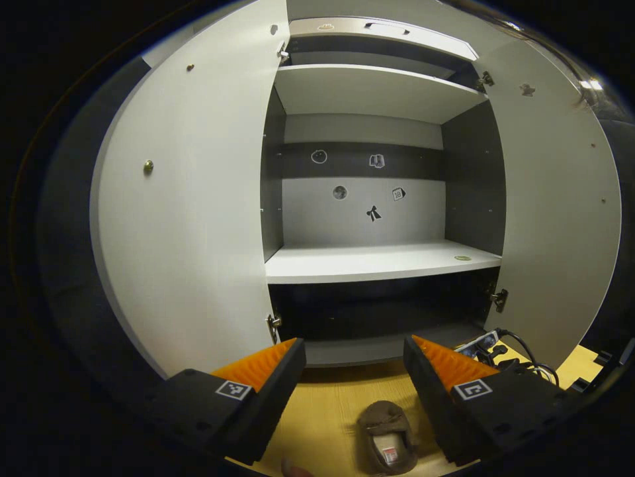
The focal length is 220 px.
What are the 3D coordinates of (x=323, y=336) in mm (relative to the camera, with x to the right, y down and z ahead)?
(5, 240, 417)

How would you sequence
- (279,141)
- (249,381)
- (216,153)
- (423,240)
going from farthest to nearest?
1. (423,240)
2. (279,141)
3. (216,153)
4. (249,381)

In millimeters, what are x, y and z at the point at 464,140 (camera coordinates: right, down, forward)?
(374, -304, 405)

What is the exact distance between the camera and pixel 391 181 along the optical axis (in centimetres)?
54.4

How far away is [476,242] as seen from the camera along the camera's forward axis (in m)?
0.403

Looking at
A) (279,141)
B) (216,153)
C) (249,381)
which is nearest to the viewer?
(249,381)

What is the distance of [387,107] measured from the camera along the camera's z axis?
45.6 centimetres

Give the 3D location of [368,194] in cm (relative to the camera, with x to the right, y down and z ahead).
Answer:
(13.8, -13.8, 55.5)

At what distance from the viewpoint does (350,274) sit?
1.053ft

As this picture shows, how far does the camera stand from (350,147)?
0.536m

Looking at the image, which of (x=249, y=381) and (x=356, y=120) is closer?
(x=249, y=381)

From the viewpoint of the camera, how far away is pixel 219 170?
0.184 metres

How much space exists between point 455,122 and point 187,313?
0.720 meters

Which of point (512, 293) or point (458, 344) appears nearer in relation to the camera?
point (512, 293)

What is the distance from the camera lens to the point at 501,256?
0.310 metres

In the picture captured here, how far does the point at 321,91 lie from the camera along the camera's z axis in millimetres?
397

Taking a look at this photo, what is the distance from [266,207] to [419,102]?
1.592 ft

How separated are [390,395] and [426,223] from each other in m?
0.529

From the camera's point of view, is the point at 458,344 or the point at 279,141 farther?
the point at 279,141

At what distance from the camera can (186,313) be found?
4.97 inches

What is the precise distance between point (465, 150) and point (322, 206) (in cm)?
43.3

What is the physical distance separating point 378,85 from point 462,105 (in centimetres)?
23.3

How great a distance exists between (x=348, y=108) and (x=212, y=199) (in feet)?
1.704
